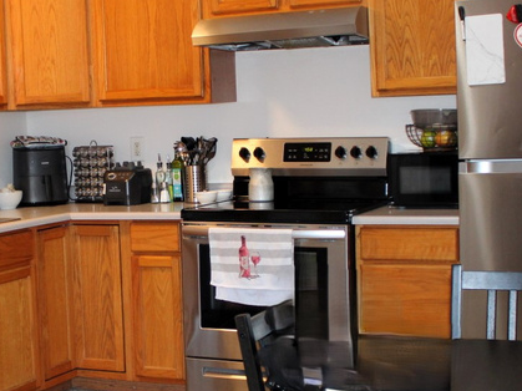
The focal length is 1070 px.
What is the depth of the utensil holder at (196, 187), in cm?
521.9
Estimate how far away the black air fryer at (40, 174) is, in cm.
544.5
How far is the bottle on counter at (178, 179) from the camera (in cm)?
521.5
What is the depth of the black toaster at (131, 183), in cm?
520.3
